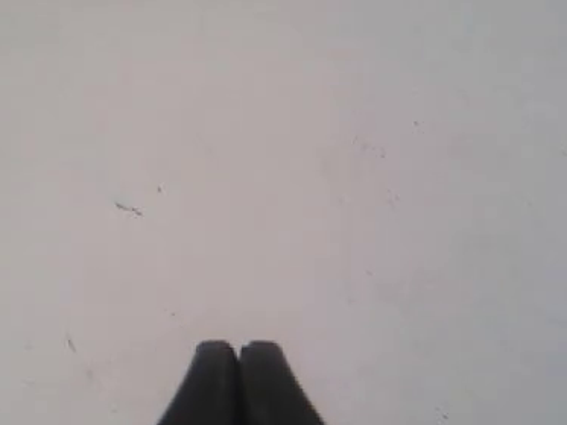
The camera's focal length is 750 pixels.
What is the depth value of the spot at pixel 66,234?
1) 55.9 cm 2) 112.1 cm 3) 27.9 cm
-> 3)
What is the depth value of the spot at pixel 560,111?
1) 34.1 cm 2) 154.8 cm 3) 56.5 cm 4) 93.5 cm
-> 1)
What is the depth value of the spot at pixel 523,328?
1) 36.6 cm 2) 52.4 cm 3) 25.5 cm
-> 3)
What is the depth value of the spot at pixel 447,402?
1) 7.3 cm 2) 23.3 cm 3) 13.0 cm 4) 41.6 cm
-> 2)
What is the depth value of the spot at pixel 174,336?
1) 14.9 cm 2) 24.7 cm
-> 2)
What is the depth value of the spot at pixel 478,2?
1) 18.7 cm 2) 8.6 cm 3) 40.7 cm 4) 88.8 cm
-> 3)
